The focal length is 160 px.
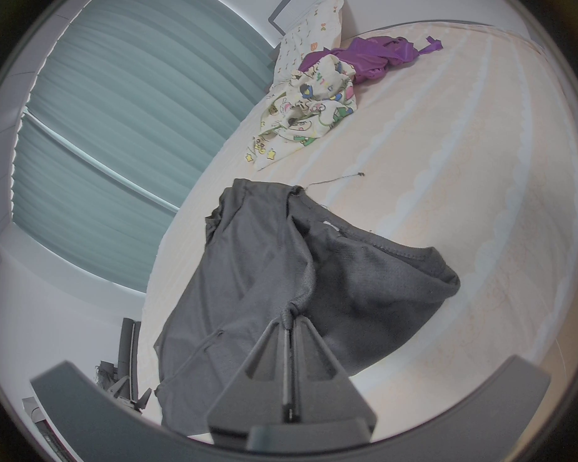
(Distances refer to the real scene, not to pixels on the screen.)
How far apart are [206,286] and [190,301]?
0.07 meters

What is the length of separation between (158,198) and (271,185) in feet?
5.47

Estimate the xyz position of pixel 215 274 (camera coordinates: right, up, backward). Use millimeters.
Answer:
(-131, -77, -265)

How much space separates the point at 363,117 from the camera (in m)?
0.20

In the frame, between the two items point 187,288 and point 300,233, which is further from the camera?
point 187,288

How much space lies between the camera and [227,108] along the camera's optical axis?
45.97 inches

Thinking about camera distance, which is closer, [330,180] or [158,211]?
[330,180]

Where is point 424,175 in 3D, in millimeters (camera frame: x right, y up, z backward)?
(122, 51, -117)

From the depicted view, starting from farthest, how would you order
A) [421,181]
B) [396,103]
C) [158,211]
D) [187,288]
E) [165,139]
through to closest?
1. [158,211]
2. [165,139]
3. [187,288]
4. [396,103]
5. [421,181]

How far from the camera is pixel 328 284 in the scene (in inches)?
4.82

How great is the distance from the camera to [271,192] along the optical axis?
0.804 ft

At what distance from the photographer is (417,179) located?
0.12 meters

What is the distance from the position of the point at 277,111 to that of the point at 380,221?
1.190 ft

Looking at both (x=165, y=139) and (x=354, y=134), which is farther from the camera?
(x=165, y=139)

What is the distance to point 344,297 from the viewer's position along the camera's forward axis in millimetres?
112

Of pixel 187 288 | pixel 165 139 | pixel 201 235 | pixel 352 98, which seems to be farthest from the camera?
pixel 165 139

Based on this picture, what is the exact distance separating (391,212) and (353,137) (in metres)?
0.13

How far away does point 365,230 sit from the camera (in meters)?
0.14

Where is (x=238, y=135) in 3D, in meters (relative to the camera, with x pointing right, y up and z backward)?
(-0.286, 0.549, -0.823)

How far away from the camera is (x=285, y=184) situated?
0.24m

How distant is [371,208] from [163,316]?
649 millimetres

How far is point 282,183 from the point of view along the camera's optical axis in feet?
0.81
